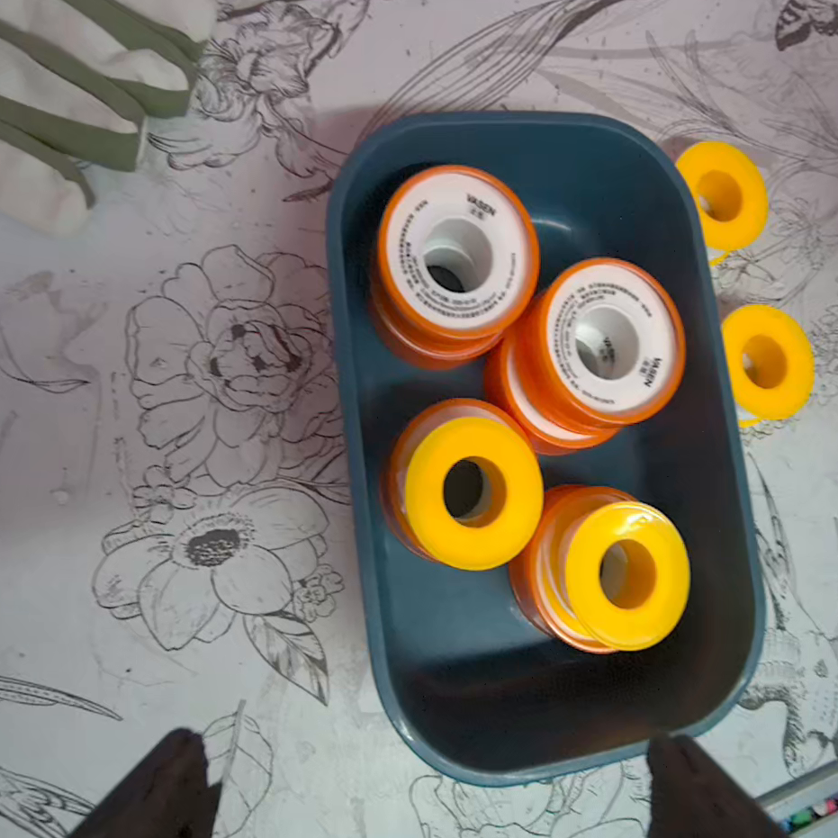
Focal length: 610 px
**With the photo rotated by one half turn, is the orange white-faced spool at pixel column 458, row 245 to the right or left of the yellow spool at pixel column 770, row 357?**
Right.

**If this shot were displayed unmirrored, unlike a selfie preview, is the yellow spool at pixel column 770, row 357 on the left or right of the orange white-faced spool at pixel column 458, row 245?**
Right.

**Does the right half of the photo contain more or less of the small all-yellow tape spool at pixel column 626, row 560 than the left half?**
More.

